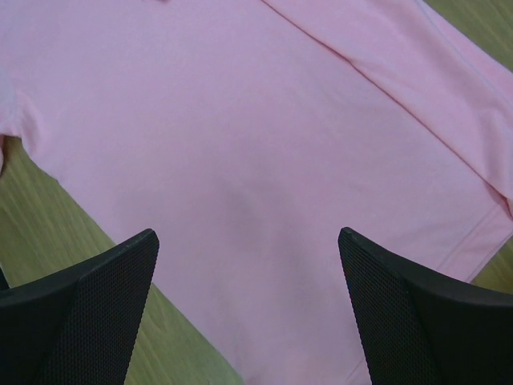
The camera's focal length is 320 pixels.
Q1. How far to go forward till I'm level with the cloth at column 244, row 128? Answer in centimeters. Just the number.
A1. 14.8

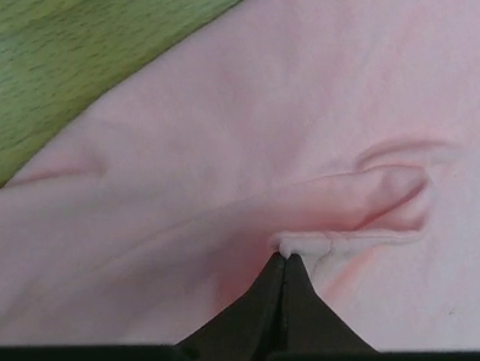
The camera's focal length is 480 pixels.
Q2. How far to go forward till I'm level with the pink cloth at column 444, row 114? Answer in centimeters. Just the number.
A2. 7.1

